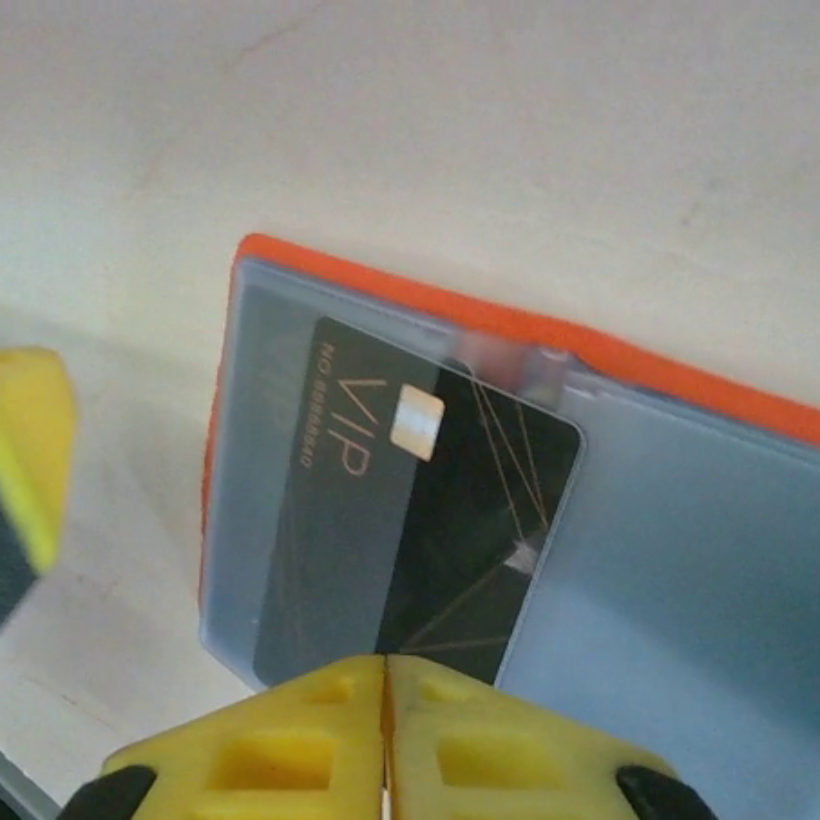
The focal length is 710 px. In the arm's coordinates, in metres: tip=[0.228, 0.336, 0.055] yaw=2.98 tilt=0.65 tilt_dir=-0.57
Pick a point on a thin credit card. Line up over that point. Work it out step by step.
Thin credit card: at (428, 478)
Going straight down, the gripper lands at: (510, 587)
Gap right in the image ≈ -0.018 m
Gap up in the image ≈ 0.016 m
Image right, in the arm's axes = (cos(yaw), sin(yaw)) = (cos(2.98), sin(2.98)) = (-0.987, 0.161)
Image up, in the arm's axes = (-sin(yaw), cos(yaw)) = (-0.161, -0.987)
Move = gap right × image right + gap up × image up = -0.018 × (-0.987, 0.161) + 0.016 × (-0.161, -0.987) = (0.015, -0.019) m
New position = tip + move = (0.228, 0.336) + (0.015, -0.019) = (0.243, 0.317) m
Distance to move = √(0.015² + (-0.019)²) = 0.024 m
Lined up before the move (within 0.02 m)? 0.024 ≥ 0.02, so no
